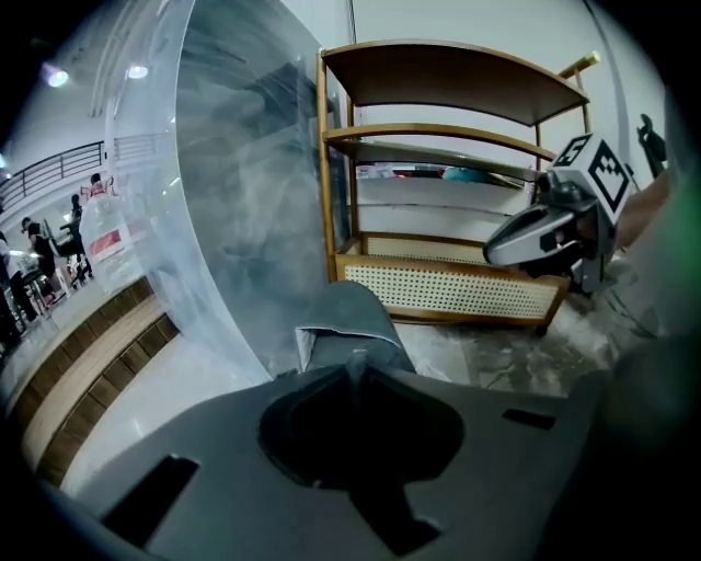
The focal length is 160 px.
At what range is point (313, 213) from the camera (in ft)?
1.152

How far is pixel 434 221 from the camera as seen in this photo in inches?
21.75

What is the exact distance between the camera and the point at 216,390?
0.278 metres

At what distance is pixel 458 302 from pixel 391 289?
0.168 meters

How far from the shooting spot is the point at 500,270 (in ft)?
0.977

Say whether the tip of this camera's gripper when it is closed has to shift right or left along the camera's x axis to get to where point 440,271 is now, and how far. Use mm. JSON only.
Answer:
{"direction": "right", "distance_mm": 189}

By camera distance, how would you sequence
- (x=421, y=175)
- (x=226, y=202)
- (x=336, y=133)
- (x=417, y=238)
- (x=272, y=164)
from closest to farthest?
(x=226, y=202)
(x=272, y=164)
(x=336, y=133)
(x=421, y=175)
(x=417, y=238)

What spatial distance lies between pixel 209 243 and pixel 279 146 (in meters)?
0.198

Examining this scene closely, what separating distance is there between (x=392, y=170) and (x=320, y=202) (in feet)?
1.094

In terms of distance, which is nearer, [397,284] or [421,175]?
[397,284]

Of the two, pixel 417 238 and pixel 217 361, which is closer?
pixel 217 361

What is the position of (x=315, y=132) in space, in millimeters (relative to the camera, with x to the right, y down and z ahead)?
(-83, -343, 302)

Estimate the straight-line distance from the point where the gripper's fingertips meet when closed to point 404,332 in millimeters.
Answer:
354

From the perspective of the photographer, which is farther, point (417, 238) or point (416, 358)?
point (417, 238)

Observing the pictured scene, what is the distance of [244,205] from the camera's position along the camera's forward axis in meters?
0.183

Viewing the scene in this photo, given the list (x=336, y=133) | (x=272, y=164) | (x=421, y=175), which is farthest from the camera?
(x=421, y=175)

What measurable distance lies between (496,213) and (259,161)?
715 millimetres

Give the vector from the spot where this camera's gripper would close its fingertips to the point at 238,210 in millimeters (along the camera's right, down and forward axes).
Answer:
(-151, -141, 65)

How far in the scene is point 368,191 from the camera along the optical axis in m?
0.553

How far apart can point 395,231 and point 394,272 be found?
0.302m

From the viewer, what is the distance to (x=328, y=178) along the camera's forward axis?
0.337 metres

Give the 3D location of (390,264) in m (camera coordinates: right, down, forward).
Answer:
(0.087, -0.035, 0.368)

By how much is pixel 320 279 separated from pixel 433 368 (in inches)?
13.36

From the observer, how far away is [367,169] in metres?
0.536

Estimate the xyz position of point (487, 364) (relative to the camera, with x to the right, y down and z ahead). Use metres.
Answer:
(0.320, 0.198, 0.299)

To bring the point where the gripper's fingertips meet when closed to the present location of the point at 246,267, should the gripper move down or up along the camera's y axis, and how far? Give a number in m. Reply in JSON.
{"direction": "up", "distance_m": 0.070}

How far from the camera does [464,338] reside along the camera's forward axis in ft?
1.248
